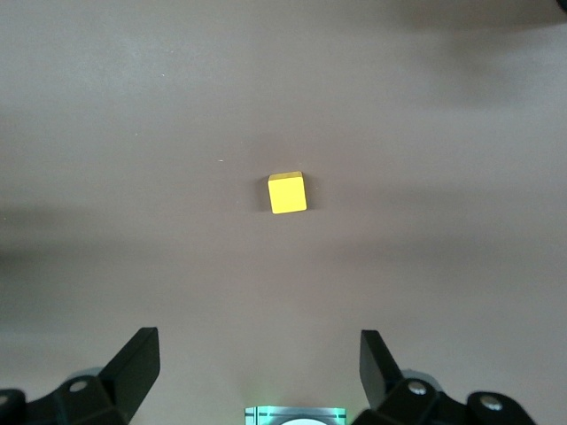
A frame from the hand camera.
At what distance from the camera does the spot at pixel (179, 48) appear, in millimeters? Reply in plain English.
The spot at pixel (179, 48) appears at a camera distance of 476 mm.
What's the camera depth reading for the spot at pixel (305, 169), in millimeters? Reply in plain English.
The z-distance from the camera to the spot at pixel (305, 169) is 525 mm.
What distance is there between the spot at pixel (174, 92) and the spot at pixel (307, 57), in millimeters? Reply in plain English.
The real-world distance between the spot at pixel (174, 92) and the spot at pixel (307, 57) is approximately 197 mm.
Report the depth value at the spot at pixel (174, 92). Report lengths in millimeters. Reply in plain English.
From where the picture was taken, the spot at pixel (174, 92) is about 494 mm away.
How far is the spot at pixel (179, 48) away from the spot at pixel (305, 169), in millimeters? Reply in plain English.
The 3D distance between the spot at pixel (179, 48) and the spot at pixel (305, 169) comes to 247 mm.
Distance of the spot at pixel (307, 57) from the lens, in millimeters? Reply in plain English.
Measured from the camera, the spot at pixel (307, 57) is 479 mm away.
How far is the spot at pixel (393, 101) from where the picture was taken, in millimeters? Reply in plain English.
The range from the camera to the spot at pixel (393, 101) is 495 mm.
